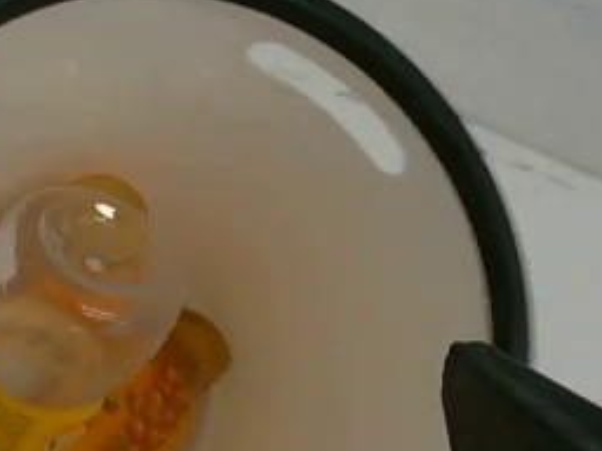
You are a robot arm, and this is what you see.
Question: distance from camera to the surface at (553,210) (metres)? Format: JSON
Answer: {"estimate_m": 0.585}

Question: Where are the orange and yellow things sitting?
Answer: In the round, pale container

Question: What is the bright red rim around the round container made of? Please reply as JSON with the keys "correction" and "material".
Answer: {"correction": "The rim is black, not bright red.", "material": "can't tell from the photo"}

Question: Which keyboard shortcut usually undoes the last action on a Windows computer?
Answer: Ctrl+Z

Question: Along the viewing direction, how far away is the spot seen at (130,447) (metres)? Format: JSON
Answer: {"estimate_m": 0.289}

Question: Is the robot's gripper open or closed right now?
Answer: I can't tell, because not enough of the gripper is in view.

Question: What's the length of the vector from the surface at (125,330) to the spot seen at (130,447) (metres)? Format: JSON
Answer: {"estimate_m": 0.041}

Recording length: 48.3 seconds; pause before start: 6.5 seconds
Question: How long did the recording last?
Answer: 48.3 seconds

